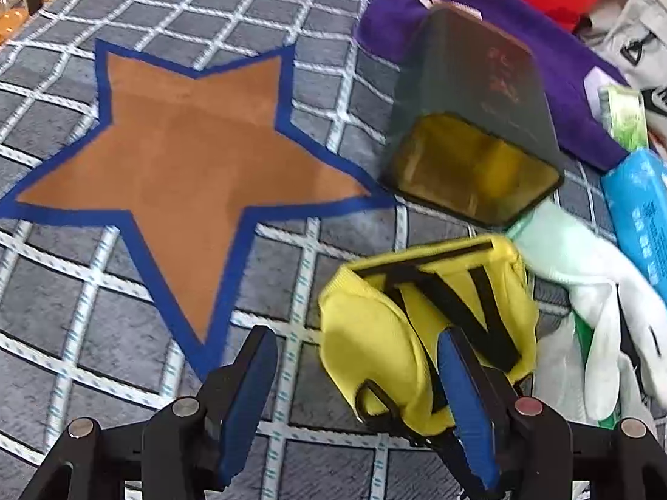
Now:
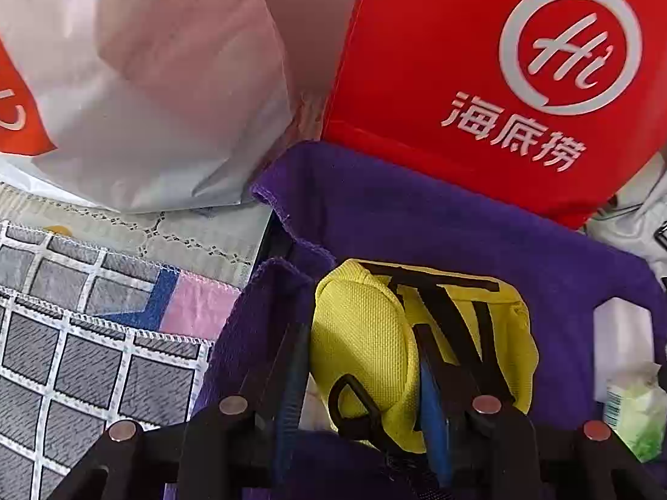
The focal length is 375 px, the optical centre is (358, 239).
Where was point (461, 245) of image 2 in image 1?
[495, 13]
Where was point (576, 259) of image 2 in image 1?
[566, 45]
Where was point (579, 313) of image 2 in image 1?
[572, 73]
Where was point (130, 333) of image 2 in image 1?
out of view
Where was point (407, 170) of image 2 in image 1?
out of view
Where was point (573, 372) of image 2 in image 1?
[574, 94]
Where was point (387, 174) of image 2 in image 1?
out of view
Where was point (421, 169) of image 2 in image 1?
out of view
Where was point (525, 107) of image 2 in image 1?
out of view
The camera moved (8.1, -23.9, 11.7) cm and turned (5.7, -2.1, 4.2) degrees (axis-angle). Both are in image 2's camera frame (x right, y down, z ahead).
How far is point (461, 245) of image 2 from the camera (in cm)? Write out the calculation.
Same point in image 1: (495, 13)
Lens distortion: too large to triangulate
Depth by eye ≈ 25.3 cm
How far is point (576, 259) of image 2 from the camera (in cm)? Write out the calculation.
Same point in image 1: (566, 45)
Lens distortion: too large to triangulate
Depth by eye ≈ 26.4 cm
